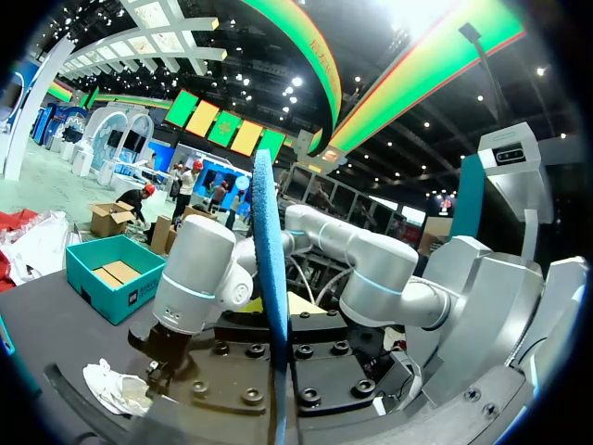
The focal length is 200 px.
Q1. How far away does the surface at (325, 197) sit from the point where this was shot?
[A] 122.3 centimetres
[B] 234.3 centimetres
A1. [B] 234.3 centimetres

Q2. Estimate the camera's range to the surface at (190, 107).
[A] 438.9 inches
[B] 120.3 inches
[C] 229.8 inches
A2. [C] 229.8 inches

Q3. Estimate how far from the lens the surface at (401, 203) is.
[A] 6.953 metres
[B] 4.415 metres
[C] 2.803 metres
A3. [A] 6.953 metres

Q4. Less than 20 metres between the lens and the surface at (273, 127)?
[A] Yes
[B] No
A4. [A] Yes

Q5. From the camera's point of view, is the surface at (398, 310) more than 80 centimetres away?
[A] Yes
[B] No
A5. [B] No

